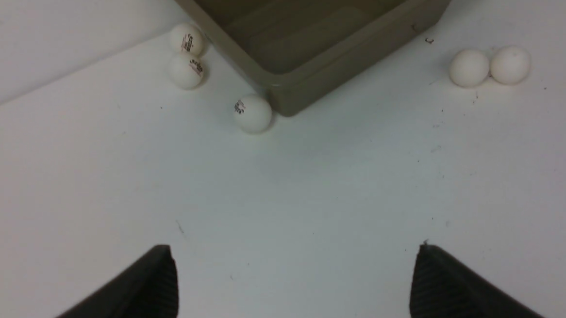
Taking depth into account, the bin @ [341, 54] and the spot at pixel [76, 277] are 30.7 centimetres apart.
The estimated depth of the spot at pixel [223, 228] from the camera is 40.9 centimetres.
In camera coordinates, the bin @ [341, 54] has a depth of 40.3 centimetres.
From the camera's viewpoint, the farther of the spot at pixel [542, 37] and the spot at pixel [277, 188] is the spot at pixel [542, 37].
